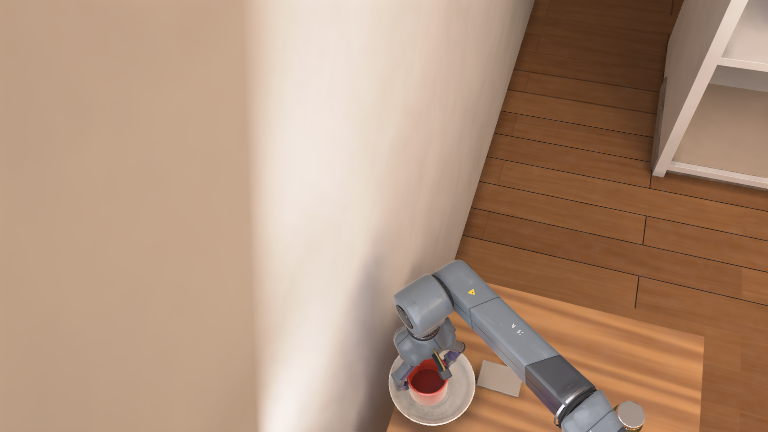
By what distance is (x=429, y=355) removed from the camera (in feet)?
3.550

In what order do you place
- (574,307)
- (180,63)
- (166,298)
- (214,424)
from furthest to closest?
1. (574,307)
2. (214,424)
3. (166,298)
4. (180,63)

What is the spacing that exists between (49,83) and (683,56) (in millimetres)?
2532

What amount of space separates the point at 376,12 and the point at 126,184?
1.772 ft

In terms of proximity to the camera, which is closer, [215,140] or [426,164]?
[215,140]

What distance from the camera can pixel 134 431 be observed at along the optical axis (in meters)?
0.518

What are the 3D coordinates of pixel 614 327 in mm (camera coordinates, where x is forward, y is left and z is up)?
(1339, -512, -248)

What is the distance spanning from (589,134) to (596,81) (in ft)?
1.101

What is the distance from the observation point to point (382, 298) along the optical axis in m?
1.313

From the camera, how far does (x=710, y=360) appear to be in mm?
2054

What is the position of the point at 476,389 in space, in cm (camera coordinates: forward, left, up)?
(129.0, -19.8, -37.2)

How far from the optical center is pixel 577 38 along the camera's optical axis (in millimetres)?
3000

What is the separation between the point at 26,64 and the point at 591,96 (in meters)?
2.738

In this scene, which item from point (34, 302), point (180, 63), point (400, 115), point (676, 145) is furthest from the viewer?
point (676, 145)

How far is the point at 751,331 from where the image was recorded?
6.879ft

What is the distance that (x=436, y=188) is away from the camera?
5.397 feet

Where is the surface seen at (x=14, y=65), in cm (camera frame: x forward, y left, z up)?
(33.0, 20.3, 8.3)

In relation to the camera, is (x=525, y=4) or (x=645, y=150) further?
(x=525, y=4)

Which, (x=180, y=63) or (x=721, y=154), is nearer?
(x=180, y=63)

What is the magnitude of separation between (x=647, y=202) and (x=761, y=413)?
2.818 ft

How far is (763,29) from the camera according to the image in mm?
2021

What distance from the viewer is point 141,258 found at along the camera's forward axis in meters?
0.475

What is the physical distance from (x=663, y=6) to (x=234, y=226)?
10.239 feet
